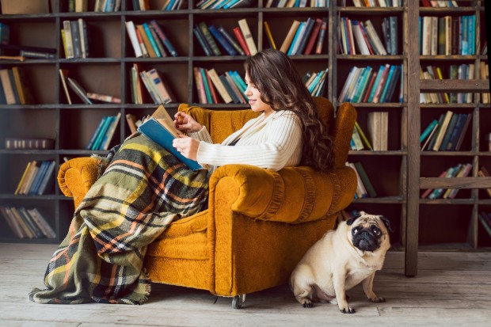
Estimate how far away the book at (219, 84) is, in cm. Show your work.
Edge pixels: (209, 69), (229, 103)
Real size ≈ 25.2 cm
Size in the image = sqrt((229 - 209)^2 + (103 - 69)^2) = 39 px
Focal length ≈ 530 px
Distance from the camera = focal length * real size / size in the image = 530 * 25.2 / 39 = 342.5 cm
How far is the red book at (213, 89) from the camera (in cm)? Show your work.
Edge pixels: (207, 71), (217, 104)
Real size ≈ 22.3 cm
Size in the image = sqrt((217 - 207)^2 + (104 - 71)^2) = 34 px
Distance from the camera = focal length * real size / size in the image = 530 * 22.3 / 34 = 347.6 cm
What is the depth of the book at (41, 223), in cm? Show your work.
Edge pixels: (30, 209), (53, 238)
Real size ≈ 25.1 cm
Size in the image = sqrt((53 - 30)^2 + (238 - 209)^2) = 37 px
Distance from the camera = focal length * real size / size in the image = 530 * 25.1 / 37 = 359.5 cm
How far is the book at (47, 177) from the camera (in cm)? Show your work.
Edge pixels: (55, 161), (39, 195)
Real size ≈ 25.1 cm
Size in the image = sqrt((55 - 39)^2 + (195 - 161)^2) = 38 px
Distance from the camera = focal length * real size / size in the image = 530 * 25.1 / 38 = 350.1 cm
